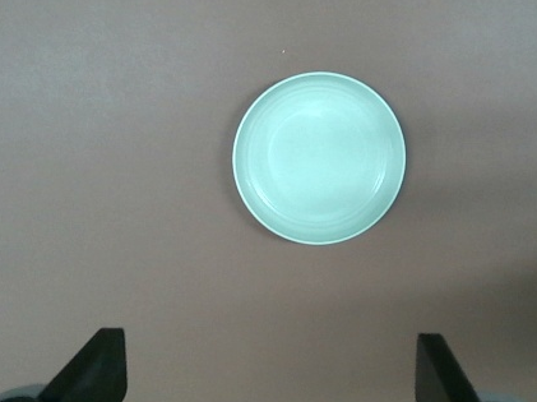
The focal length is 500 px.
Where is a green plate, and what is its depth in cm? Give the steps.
Location: (319, 149)
Endpoints: (319, 73), (319, 244)
Size in the image = 244 − 73 = 171 px
Physical size ≈ 18.3 cm
Depth = focal length × physical size ÷ size in the image = 500 × 18.3 ÷ 171 = 53.5 cm
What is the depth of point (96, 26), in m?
0.515
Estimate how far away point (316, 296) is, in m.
0.567
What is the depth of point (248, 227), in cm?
55.4
